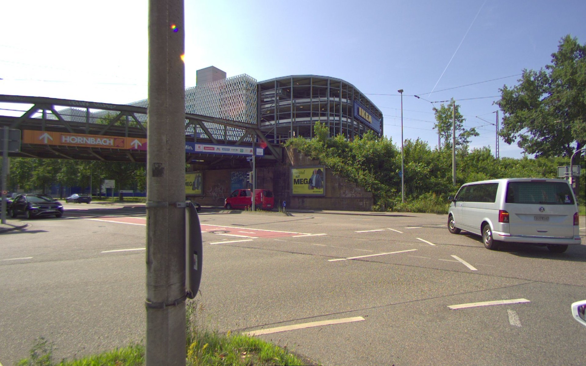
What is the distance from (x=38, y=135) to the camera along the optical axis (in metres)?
23.6

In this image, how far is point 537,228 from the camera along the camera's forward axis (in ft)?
24.0

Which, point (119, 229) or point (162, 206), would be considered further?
point (119, 229)

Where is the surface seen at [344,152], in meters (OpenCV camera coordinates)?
(5.18, -3.25, 31.50)

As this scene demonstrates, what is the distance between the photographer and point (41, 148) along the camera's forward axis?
2896cm

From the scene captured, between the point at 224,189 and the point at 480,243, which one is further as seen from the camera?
the point at 224,189

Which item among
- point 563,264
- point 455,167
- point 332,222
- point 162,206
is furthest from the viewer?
point 455,167

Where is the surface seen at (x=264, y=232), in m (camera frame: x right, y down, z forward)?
(-1.18, 1.75, 11.58)

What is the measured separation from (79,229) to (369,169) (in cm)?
2380

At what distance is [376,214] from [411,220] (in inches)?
185

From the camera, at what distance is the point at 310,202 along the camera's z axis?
2966 centimetres

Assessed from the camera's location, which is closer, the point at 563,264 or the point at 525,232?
the point at 563,264

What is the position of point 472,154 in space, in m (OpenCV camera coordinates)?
(23.27, -3.83, 39.36)

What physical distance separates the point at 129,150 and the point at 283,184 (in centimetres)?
1533

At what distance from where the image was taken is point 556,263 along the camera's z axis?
6.89 meters

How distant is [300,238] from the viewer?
33.7ft

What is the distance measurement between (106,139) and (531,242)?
28745 millimetres

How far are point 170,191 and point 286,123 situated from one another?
235 feet

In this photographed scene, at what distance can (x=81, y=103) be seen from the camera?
2513cm

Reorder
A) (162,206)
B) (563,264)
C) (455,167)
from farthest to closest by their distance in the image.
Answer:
(455,167) > (563,264) > (162,206)

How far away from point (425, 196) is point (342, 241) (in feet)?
62.5

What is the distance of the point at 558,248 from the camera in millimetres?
7815

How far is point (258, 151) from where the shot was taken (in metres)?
31.1
